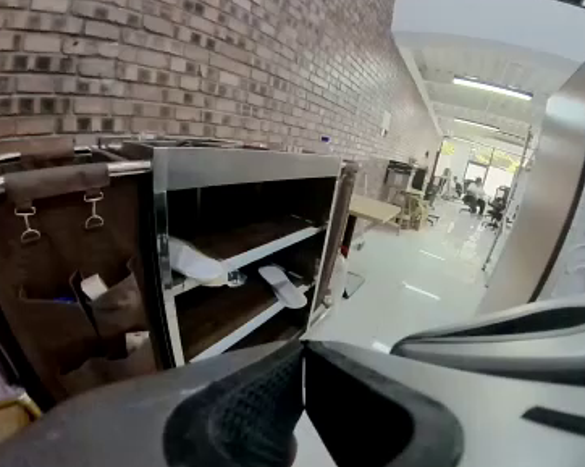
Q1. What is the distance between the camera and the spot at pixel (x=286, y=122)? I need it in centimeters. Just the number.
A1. 138.1

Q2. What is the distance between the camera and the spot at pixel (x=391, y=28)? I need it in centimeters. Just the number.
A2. 210.9

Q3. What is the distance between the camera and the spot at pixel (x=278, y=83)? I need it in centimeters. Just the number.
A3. 120.9

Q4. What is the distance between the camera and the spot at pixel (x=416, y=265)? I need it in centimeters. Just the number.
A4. 273.0

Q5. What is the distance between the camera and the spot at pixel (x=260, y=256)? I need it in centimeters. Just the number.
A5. 78.9

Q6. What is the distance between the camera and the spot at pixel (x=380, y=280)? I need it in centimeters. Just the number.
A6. 227.9

